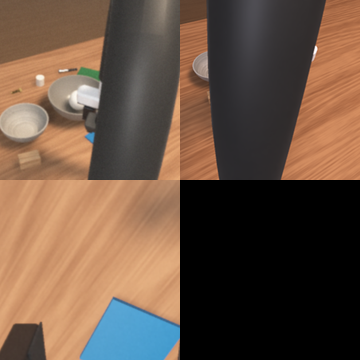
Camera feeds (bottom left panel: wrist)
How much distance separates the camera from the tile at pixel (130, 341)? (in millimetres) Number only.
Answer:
258
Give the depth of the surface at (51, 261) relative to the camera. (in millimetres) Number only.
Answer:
238
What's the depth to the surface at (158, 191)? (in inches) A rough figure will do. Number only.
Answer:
8
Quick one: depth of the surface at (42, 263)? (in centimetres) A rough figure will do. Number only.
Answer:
24
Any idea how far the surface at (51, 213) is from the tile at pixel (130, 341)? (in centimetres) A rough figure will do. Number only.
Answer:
12
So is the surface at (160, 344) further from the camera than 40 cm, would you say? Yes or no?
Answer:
no
